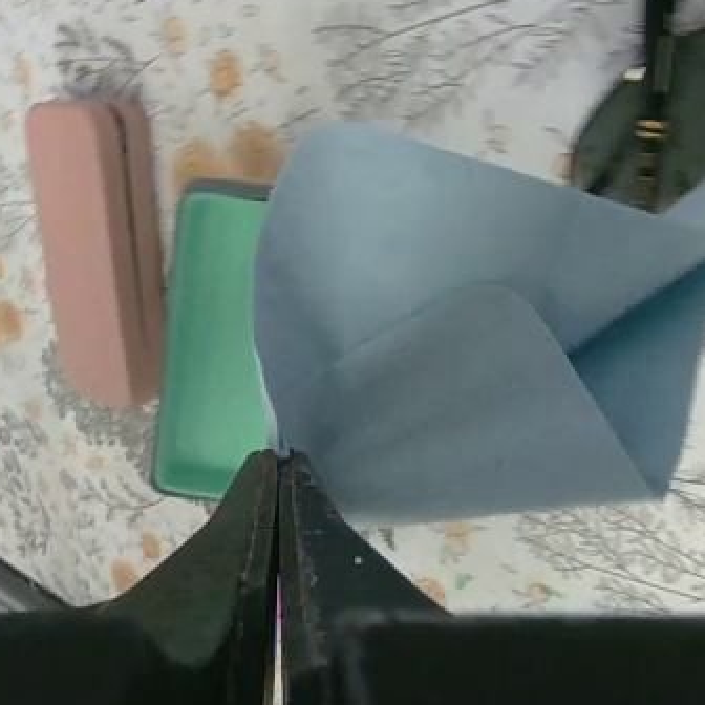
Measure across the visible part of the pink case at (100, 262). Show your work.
Physical span ≈ 16.0 cm
Edge pixels: (84, 101), (115, 406)
Span in the image = √((115 − 84)² + (406 − 101)²) = 307 px
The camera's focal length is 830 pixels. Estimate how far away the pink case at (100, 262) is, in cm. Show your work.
Distance = focal length × physical span ÷ span in the image = 830 × 16.0 ÷ 307 = 43.3 cm
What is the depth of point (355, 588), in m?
0.084
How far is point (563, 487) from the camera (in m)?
0.166
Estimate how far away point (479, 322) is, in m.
0.162
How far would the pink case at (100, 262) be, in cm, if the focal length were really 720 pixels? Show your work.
Distance = focal length × physical span ÷ span in the image = 720 × 16.0 ÷ 307 = 37.5 cm
